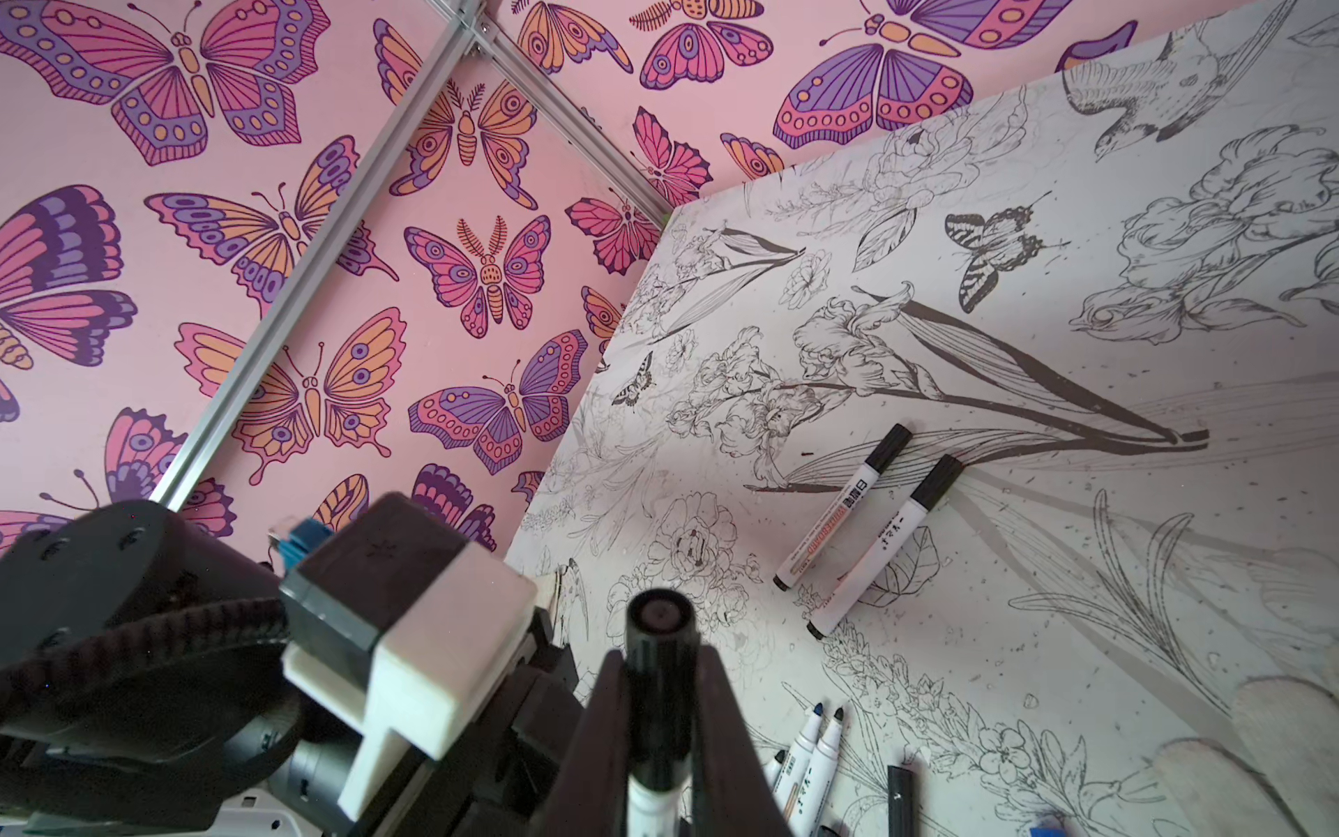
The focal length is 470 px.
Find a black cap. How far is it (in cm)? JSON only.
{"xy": [946, 469], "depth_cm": 29.1}
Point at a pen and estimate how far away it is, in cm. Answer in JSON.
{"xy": [830, 614], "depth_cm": 30.3}
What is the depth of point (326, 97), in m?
0.590
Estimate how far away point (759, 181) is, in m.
0.628
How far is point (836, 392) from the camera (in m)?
0.390
